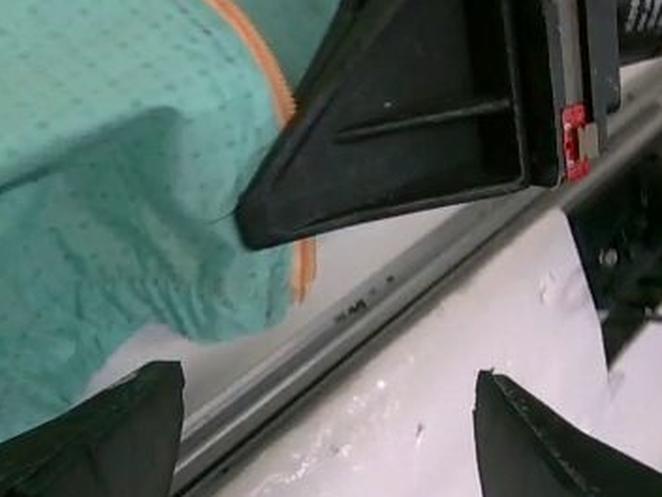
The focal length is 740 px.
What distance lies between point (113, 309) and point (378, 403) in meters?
0.141

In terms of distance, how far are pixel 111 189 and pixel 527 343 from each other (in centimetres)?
27.6

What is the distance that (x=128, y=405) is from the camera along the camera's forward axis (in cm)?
11.9

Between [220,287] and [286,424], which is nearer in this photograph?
[220,287]

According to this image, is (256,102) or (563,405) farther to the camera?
(563,405)

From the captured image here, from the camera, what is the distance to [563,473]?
8.7 cm

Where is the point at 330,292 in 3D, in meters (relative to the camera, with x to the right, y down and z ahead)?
(0.000, 0.021, 0.337)

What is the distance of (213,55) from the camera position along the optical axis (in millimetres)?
190

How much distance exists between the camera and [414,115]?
197mm

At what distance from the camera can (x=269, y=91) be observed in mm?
192

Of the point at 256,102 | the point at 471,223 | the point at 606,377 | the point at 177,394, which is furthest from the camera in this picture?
the point at 606,377

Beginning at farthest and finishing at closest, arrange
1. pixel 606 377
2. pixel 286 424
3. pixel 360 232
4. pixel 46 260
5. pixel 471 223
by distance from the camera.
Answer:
pixel 606 377, pixel 471 223, pixel 360 232, pixel 286 424, pixel 46 260

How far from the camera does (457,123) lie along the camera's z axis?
204 mm

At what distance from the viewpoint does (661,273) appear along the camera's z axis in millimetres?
532

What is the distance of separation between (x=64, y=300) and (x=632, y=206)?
37.8 centimetres

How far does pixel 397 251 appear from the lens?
0.365m

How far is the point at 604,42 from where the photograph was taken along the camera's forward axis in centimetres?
18.8

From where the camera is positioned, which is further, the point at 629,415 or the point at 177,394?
the point at 629,415

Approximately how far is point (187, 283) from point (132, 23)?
7.2 cm

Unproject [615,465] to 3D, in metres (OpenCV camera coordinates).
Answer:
(0.036, 0.027, 0.090)

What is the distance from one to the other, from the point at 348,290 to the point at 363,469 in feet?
0.271

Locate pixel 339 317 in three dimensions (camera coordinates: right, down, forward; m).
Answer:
(0.004, 0.032, 0.339)

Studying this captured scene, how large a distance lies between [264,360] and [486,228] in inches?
6.36
